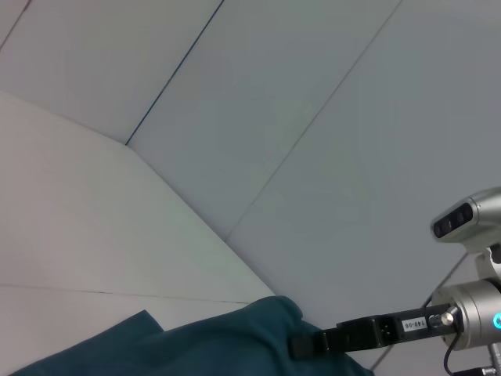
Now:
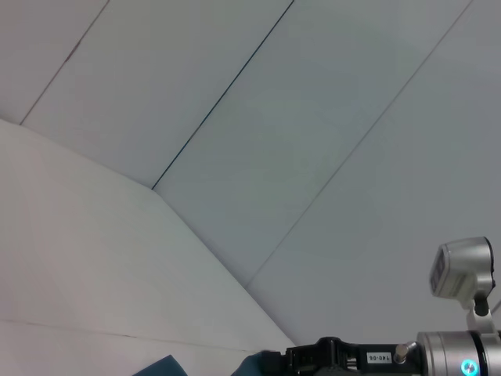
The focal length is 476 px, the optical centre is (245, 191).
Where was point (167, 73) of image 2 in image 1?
[133, 20]
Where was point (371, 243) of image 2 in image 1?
[348, 191]
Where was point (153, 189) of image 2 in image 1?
[126, 144]
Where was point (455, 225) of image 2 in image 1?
[431, 170]
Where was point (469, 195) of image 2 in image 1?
[444, 139]
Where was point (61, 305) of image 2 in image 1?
[29, 265]
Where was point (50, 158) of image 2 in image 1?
[14, 115]
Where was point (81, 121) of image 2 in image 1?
[44, 74]
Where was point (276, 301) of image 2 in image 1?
[256, 252]
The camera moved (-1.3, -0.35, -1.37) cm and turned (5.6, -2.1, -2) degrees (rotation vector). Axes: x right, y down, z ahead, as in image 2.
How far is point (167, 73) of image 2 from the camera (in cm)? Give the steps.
Match in image 1: (133, 20)
Lens distortion: small
Without the rotation = (133, 20) rotated by (-5.6, 2.1, 2) degrees = (159, 69)
Disparity in x = 159 - 167 = -8 px, too small to triangulate
Estimated depth: about 104.5 cm
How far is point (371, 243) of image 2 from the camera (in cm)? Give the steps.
Match in image 1: (348, 191)
Lens distortion: small
Without the rotation = (348, 191) rotated by (-5.6, 2.1, 2) degrees = (366, 242)
Disparity in x = 366 - 371 = -5 px, too small to triangulate
Estimated depth: about 88.4 cm
